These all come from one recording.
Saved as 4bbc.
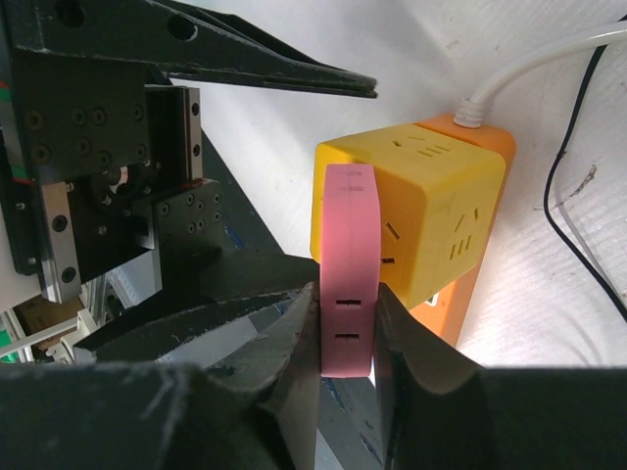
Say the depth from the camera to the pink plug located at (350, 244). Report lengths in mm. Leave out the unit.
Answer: 119
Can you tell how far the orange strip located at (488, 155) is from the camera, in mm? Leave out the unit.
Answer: 175
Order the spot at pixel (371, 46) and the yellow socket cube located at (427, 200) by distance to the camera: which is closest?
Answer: yellow socket cube located at (427, 200)
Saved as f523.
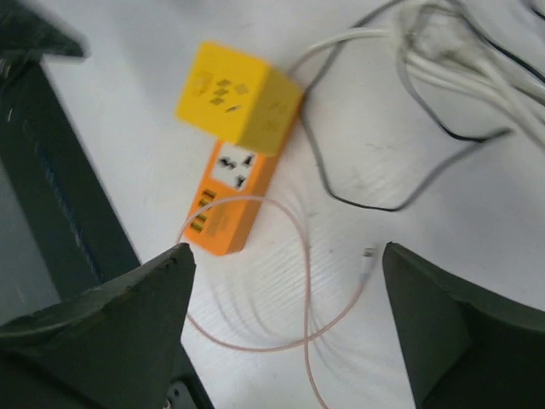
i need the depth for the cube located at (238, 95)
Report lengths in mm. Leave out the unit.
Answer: 227
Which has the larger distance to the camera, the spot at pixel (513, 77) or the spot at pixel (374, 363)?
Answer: spot at pixel (374, 363)
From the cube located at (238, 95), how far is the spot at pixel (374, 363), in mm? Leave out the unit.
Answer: 214
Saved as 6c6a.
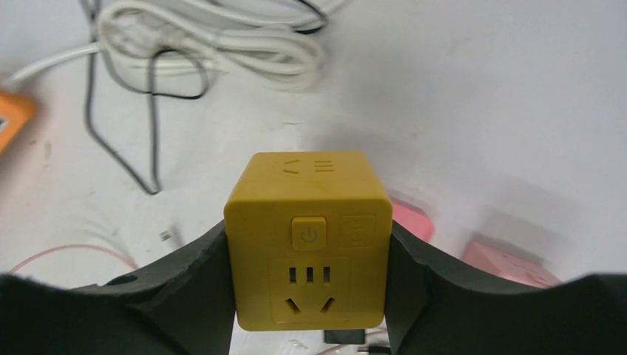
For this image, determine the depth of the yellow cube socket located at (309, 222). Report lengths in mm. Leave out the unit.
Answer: 105
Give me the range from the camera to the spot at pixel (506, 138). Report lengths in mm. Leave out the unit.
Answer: 231
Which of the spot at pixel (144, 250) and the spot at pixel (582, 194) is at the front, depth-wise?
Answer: spot at pixel (582, 194)
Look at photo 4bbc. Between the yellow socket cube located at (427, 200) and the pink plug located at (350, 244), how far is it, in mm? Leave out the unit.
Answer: 41
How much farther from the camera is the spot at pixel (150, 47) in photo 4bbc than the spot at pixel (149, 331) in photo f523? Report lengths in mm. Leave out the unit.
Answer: 33
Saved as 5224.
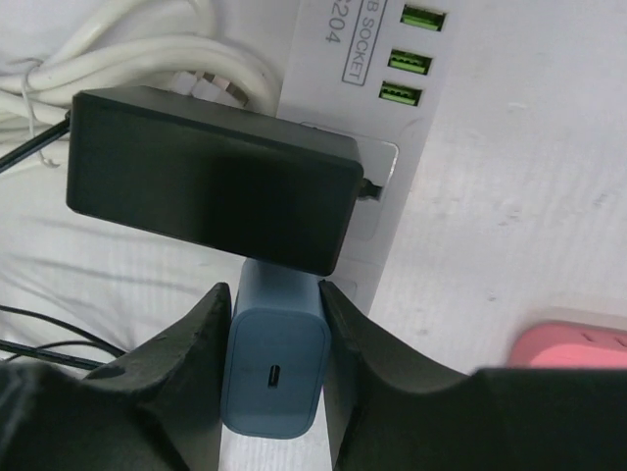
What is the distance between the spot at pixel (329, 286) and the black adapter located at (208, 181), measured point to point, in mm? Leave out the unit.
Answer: 56
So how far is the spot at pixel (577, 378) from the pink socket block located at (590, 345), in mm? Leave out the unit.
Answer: 165
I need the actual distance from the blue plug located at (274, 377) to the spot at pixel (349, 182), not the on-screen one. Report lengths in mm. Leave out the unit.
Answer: 51
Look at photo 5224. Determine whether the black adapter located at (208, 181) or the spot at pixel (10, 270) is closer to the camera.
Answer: black adapter located at (208, 181)
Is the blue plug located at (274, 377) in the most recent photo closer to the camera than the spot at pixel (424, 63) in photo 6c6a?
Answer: Yes
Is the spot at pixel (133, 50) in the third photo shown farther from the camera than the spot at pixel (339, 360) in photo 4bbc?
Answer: Yes
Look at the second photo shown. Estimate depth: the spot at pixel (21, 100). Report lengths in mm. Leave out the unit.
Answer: 457
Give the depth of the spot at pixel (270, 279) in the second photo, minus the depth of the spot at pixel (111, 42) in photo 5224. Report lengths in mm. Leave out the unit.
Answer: 150
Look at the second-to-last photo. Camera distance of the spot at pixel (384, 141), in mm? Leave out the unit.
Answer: 244
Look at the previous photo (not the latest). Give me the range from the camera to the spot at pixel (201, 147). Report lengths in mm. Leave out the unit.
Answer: 261
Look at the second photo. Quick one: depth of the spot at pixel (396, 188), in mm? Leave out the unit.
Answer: 261
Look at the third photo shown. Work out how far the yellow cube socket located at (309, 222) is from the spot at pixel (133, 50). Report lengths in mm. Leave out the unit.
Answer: 239
